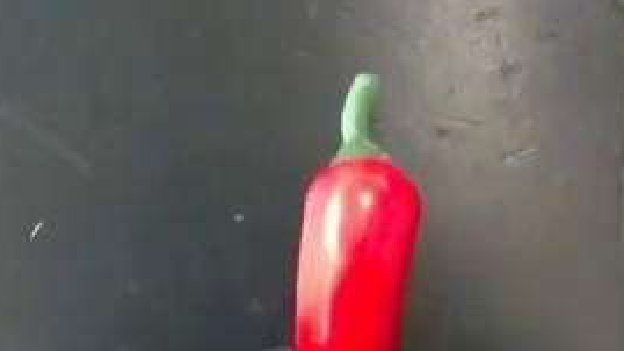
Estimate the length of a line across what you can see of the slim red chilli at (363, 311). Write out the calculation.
Actual span ~ 1.3 cm
Edge pixels: (296, 309), (405, 313)
Apparent span = sqrt((405 - 296)**2 + (313 - 309)**2) = 109 px
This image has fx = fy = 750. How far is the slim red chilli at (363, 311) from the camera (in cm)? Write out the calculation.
Distance from the camera = focal length * actual span / apparent span = 750 * 1.3 / 109 = 8.9 cm
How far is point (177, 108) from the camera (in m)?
0.112
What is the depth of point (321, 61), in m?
0.109
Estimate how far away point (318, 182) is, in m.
0.093
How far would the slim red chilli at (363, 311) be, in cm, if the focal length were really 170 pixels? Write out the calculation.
Distance from the camera = focal length * actual span / apparent span = 170 * 1.3 / 109 = 2.0 cm
